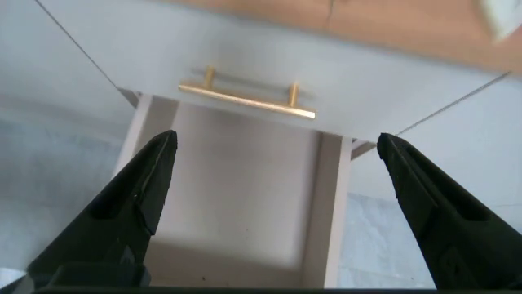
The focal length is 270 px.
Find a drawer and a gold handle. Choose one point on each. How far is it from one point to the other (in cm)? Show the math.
Drawer: pixel (373, 89), depth ≈ 26.4 cm
Gold handle: pixel (289, 109), depth ≈ 29.9 cm
Difference in the image plane ≈ 8.2 cm
Depth difference = 29.9 − 26.4 = 3.5 cm
Distance = √(difference in the image plane² + depth difference²) = √(8.2² + 3.5²) = 8.9 cm
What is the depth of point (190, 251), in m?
0.51
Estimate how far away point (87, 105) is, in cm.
44.5
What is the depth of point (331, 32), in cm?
18.3
